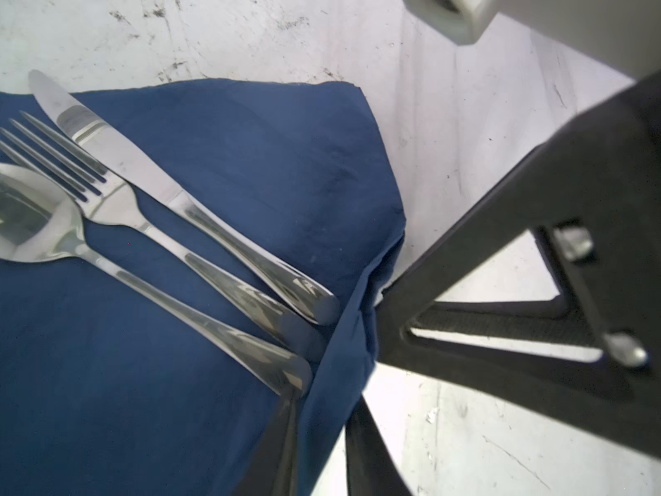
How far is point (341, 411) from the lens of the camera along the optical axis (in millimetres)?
94

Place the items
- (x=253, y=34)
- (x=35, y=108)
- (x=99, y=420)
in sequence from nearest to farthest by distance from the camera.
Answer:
(x=99, y=420) < (x=35, y=108) < (x=253, y=34)

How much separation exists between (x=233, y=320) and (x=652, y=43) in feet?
0.513

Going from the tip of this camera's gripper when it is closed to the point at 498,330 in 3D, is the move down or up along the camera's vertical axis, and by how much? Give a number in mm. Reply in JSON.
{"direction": "up", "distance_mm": 22}

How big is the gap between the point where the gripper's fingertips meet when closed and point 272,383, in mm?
40

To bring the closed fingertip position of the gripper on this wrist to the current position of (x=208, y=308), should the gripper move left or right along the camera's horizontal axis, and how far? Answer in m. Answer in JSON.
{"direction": "left", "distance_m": 0.053}

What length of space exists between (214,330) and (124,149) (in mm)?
94

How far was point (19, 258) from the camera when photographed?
0.368 ft

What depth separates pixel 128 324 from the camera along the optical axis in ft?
0.389

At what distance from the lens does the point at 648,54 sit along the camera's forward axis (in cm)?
7.1

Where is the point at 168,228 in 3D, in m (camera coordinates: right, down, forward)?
(-0.077, -0.009, 0.131)

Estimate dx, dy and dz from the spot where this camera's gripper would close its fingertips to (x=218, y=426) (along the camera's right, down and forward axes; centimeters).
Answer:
(-4.4, 2.0, 2.3)

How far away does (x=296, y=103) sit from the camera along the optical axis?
162 millimetres

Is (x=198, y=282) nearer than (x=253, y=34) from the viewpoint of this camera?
Yes

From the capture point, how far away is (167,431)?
0.113 meters

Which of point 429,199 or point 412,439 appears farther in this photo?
point 429,199

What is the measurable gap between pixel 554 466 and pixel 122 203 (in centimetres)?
25.1

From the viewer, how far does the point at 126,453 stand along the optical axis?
108 mm

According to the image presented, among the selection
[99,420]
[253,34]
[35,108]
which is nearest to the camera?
[99,420]

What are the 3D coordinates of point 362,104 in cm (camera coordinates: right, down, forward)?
(2.0, -8.3, 17.3)

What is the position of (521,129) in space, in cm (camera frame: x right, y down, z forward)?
(14.0, -8.1, 20.6)

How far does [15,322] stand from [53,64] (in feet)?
0.398

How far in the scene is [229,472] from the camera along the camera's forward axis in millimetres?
115

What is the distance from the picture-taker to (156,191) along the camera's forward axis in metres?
0.133

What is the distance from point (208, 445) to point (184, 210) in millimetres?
97

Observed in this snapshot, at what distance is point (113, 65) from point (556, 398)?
225 millimetres
